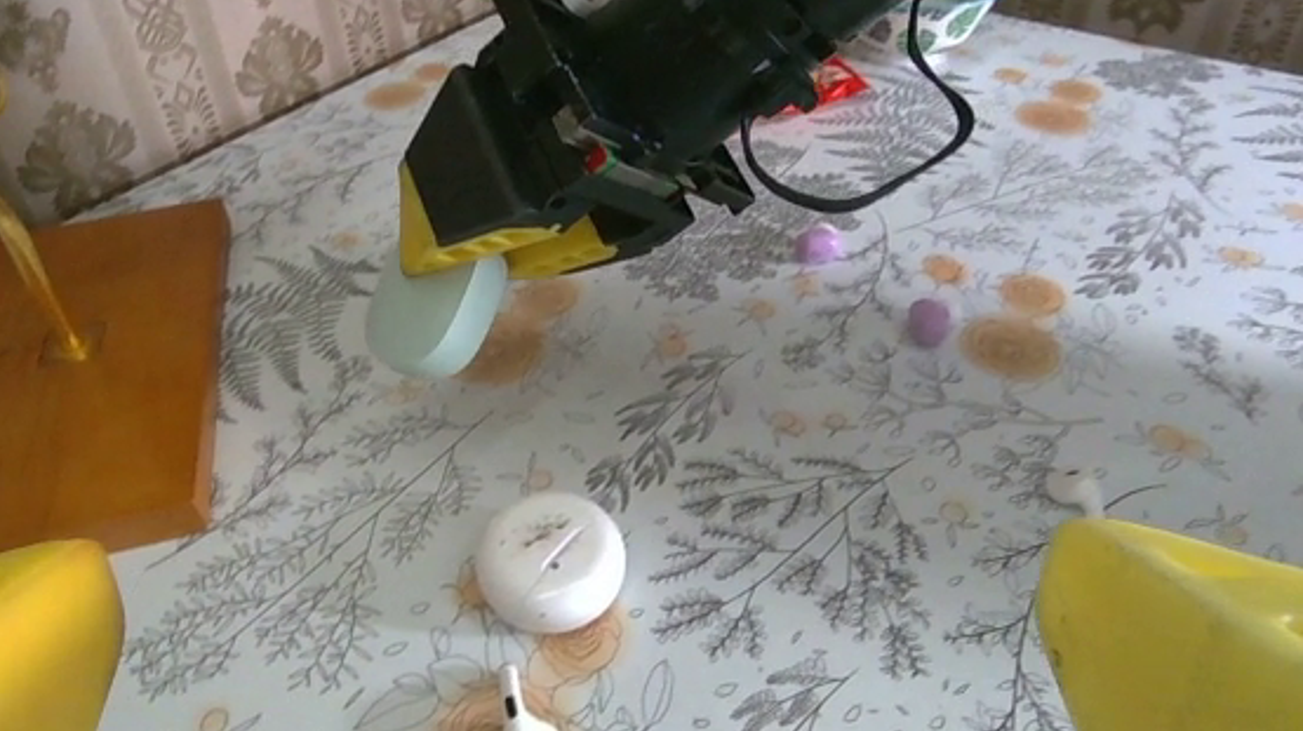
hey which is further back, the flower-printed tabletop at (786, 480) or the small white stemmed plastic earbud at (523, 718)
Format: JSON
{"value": "flower-printed tabletop"}
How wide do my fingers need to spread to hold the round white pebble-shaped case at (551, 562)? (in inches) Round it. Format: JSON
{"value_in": 2}
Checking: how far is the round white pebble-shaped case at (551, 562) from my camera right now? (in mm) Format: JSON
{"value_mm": 292}
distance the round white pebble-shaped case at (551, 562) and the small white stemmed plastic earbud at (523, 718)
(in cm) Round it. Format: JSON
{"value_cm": 5}
